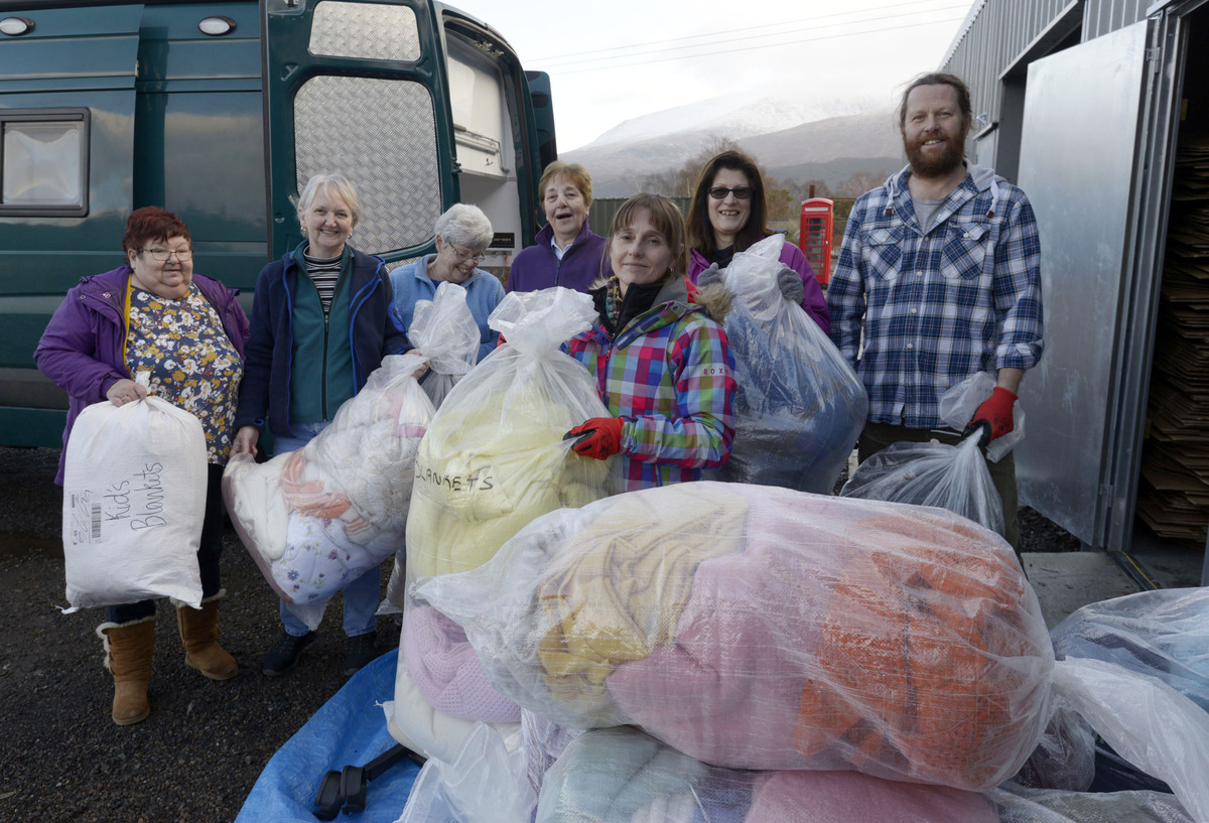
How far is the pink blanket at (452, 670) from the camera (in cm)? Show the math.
Endpoints: (408, 602), (497, 723)
True size ≈ 33.6 cm
Size in pixels = √((497 - 408)² + (723 - 602)²) = 150 px
Focal length ≈ 780 px
Depth = focal length × true size / size in pixels = 780 × 33.6 / 150 = 174.7 cm
